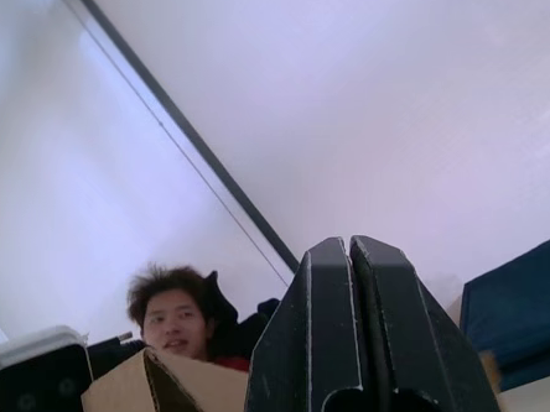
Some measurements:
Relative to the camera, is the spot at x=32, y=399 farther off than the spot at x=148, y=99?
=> No.
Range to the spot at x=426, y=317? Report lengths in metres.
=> 0.067 m.
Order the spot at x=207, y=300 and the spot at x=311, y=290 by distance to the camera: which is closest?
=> The spot at x=311, y=290.
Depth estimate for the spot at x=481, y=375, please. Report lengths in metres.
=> 0.062 m.
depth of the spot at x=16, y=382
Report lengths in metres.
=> 0.215 m.
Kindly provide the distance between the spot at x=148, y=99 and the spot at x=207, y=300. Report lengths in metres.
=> 0.572 m.
